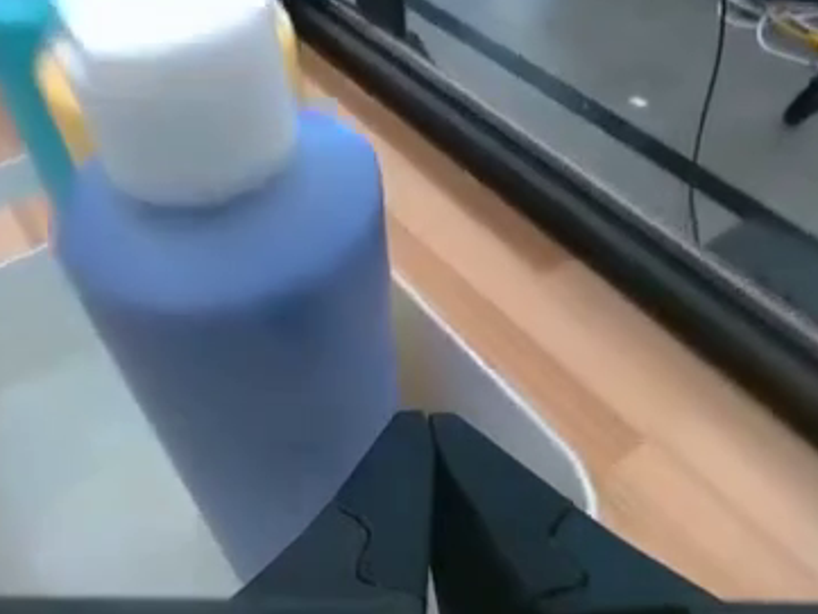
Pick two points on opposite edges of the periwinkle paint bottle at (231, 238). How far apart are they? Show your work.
Real size ≈ 4.5 cm
Opposite edges: (91, 319), (374, 157)
Size in the image = √((374 − 91)² + (319 − 157)²) = 326 px
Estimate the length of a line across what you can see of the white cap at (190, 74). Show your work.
Real size ≈ 2.4 cm
Opposite edges: (78, 96), (281, 57)
Size in the image = √((281 − 78)² + (96 − 57)²) = 207 px
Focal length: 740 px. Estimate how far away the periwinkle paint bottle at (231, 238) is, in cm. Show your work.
Distance from the camera = focal length × real size / size in the image = 740 × 4.5 / 326 = 10.2 cm
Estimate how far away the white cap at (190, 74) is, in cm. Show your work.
Distance from the camera = focal length × real size / size in the image = 740 × 2.4 / 207 = 8.6 cm
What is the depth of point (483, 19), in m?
2.147
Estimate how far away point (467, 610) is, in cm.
7.7
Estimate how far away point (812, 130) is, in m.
1.657
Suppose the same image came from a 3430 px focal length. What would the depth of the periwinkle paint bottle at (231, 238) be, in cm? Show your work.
Distance from the camera = focal length × real size / size in the image = 3430 × 4.5 / 326 = 47.3 cm
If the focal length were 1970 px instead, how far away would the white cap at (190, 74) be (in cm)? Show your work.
Distance from the camera = focal length × real size / size in the image = 1970 × 2.4 / 207 = 22.8 cm
